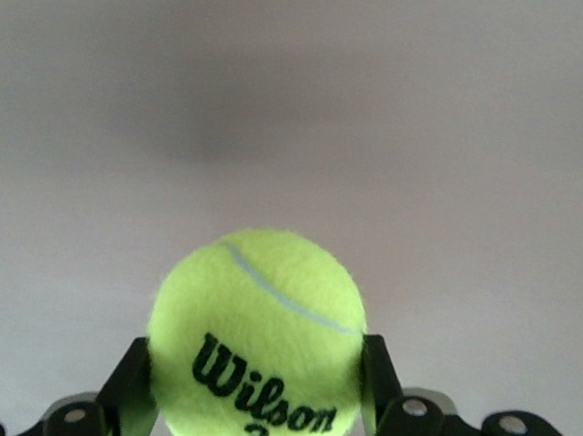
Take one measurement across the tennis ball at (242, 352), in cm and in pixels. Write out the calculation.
Physical span ≈ 5.6 cm
Opposite edges: (150, 352), (360, 352)
Span in the image = 360 - 150 = 210 px
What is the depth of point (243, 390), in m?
0.121
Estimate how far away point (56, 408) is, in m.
0.114
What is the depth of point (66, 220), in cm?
41.8
